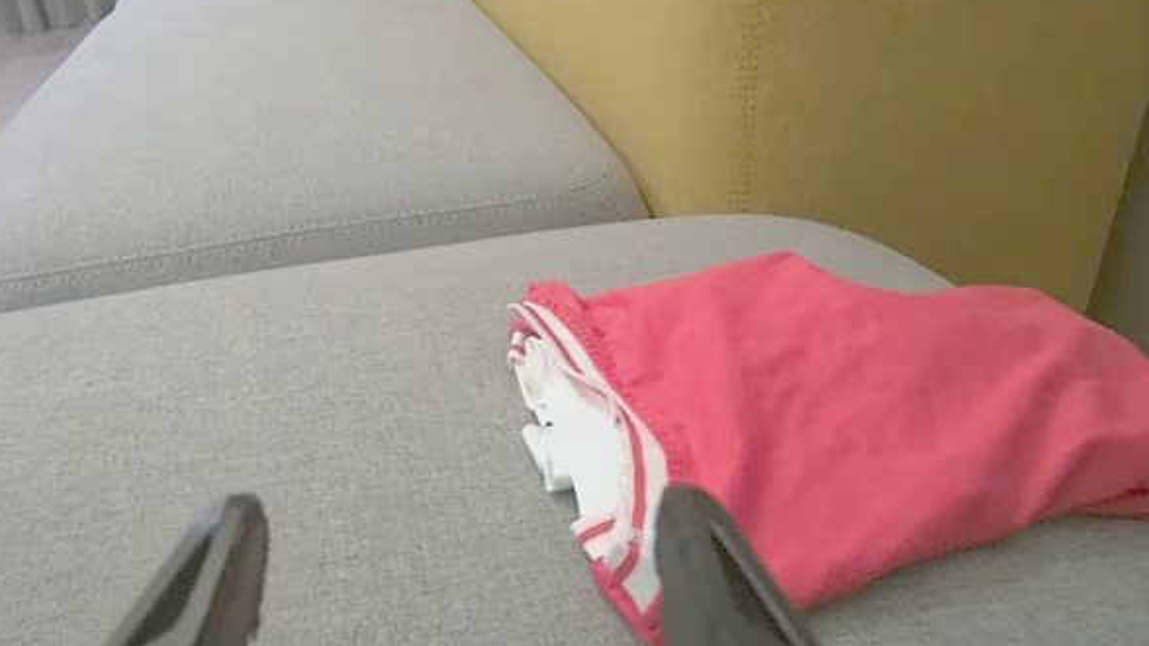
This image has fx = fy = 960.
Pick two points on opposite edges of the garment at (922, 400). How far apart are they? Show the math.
Real size ≈ 21.1 cm
Endpoints: (544, 482), (1139, 353)
Size in pixels = √((1139 − 544)² + (482 − 353)²) = 609 px
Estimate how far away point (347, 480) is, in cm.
32.6
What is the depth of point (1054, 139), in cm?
61.8
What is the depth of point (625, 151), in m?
0.75
